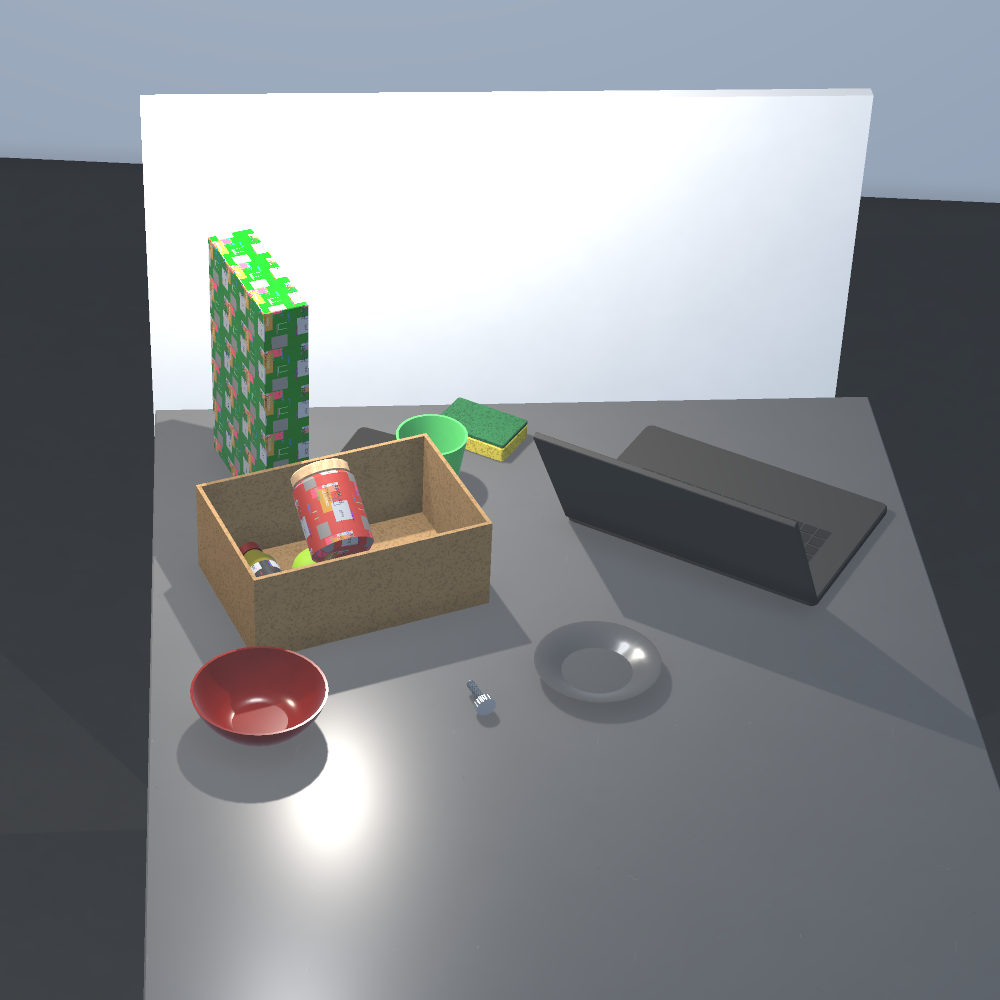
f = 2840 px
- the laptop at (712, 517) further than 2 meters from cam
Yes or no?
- Yes
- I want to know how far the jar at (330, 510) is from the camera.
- Roughly 3.33 meters
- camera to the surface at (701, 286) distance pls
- Roughly 3.95 meters
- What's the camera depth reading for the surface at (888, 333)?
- Roughly 5.63 meters
